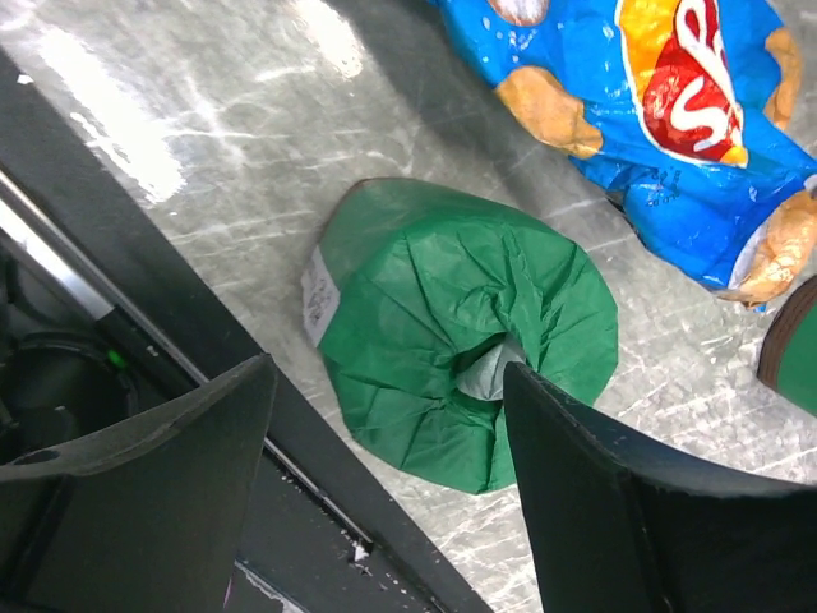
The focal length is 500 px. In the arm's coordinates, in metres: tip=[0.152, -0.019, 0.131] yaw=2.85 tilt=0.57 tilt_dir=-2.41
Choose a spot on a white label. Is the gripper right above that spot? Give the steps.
White label: pixel (322, 296)
Going straight down, the gripper lands at: (375, 349)
Error right in the picture ≈ -0.012 m
Error up in the picture ≈ 0.009 m
Picture right, in the arm's axes = (cos(yaw), sin(yaw)) = (cos(2.85), sin(2.85)) = (-0.958, 0.287)
Picture up, in the arm's axes = (-sin(yaw), cos(yaw)) = (-0.287, -0.958)
Move = error right · picture right + error up · picture up = -0.012 · (-0.958, 0.287) + 0.009 · (-0.287, -0.958) = (0.009, -0.012) m
Goal = tip + move = (0.152, -0.019) + (0.009, -0.012) = (0.161, -0.031) m
Length of the move = √(0.009² + (-0.012)²) = 0.015 m
Lined up (within 0.02 m)? 0.015 < 0.02, so yes
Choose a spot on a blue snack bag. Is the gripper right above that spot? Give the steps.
Blue snack bag: pixel (665, 96)
Going straight down, the gripper lands at: (375, 349)
Error right in the picture ≈ 0.127 m
Error up in the picture ≈ 0.076 m
Picture right, in the arm's axes = (cos(yaw), sin(yaw)) = (cos(2.85), sin(2.85)) = (-0.958, 0.287)
Picture up, in the arm's axes = (-sin(yaw), cos(yaw)) = (-0.287, -0.958)
Move = error right · picture right + error up · picture up = 0.127 · (-0.958, 0.287) + 0.076 · (-0.287, -0.958) = (-0.143, -0.036) m
Goal = tip + move = (0.152, -0.019) + (-0.143, -0.036) = (0.009, -0.055) m
Length of the move = √((-0.143)² + (-0.036)²) = 0.147 m
Lined up (within 0.02 m)? 0.147 ≥ 0.02, so no
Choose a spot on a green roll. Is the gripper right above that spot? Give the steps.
Green roll: pixel (435, 284)
Going straight down, the gripper lands at: (375, 349)
Error right in the picture ≈ 0.019 m
Error up in the picture ≈ 0.020 m
Picture right, in the arm's axes = (cos(yaw), sin(yaw)) = (cos(2.85), sin(2.85)) = (-0.958, 0.287)
Picture up, in the arm's axes = (-sin(yaw), cos(yaw)) = (-0.287, -0.958)
Move = error right · picture right + error up · picture up = 0.019 · (-0.958, 0.287) + 0.020 · (-0.287, -0.958) = (-0.024, -0.014) m
Goal = tip + move = (0.152, -0.019) + (-0.024, -0.014) = (0.128, -0.033) m
Length of the move = √((-0.024)² + (-0.014)²) = 0.028 m
Lined up (within 0.02 m)? 0.028 ≥ 0.02, so no
